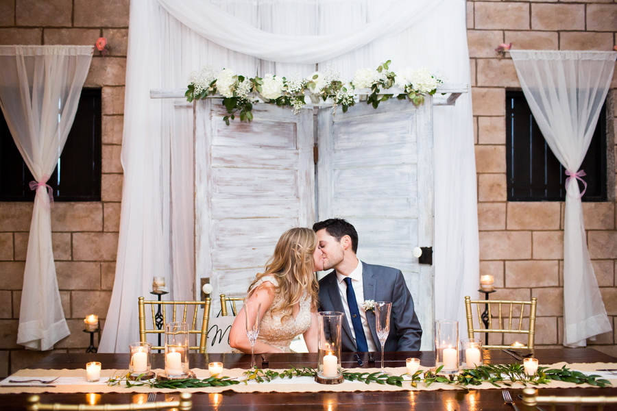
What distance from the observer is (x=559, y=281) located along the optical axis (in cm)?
410

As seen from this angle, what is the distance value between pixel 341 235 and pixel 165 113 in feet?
6.29

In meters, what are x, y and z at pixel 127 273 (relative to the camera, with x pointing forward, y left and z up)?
(3.58, 1.37, -0.52)

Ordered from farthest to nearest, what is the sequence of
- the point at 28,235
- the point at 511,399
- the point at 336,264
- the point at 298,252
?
the point at 28,235
the point at 336,264
the point at 298,252
the point at 511,399

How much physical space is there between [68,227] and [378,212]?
8.43 ft

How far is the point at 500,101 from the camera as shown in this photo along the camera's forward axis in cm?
411

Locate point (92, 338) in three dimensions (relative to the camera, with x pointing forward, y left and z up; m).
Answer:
(3.48, 1.59, -0.98)

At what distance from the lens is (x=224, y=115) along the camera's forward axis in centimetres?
336

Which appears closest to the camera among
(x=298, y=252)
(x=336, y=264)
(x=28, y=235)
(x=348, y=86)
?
(x=298, y=252)

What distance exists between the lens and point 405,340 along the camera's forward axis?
2.39 m

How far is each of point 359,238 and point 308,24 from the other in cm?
182

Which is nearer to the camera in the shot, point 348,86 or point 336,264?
point 336,264

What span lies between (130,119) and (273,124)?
1.13 meters

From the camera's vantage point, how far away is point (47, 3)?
3965mm

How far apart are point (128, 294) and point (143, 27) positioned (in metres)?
2.06

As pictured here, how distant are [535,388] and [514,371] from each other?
11cm

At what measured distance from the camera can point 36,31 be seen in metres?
3.94

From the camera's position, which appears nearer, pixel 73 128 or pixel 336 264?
pixel 336 264

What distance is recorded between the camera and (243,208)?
3.41 m

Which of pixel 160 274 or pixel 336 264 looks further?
pixel 160 274

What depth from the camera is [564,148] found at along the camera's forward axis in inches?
157

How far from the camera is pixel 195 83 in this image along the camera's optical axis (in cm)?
323

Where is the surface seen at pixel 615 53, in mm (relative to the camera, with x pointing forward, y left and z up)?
(4082, -2653, 1316)
